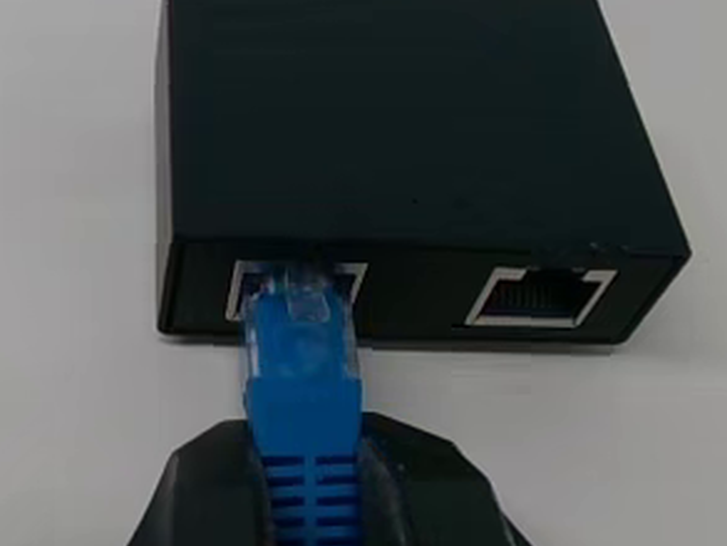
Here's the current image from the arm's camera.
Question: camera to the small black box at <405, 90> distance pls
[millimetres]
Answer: 120 millimetres.

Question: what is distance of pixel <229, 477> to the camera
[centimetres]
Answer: 7.7 centimetres.

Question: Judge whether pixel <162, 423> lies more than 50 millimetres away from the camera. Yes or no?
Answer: Yes.

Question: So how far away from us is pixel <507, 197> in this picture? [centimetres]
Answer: 11.4 centimetres.

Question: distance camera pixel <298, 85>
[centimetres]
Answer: 11.7 centimetres.

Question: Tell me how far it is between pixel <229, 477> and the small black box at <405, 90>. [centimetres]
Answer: 5.9 centimetres.

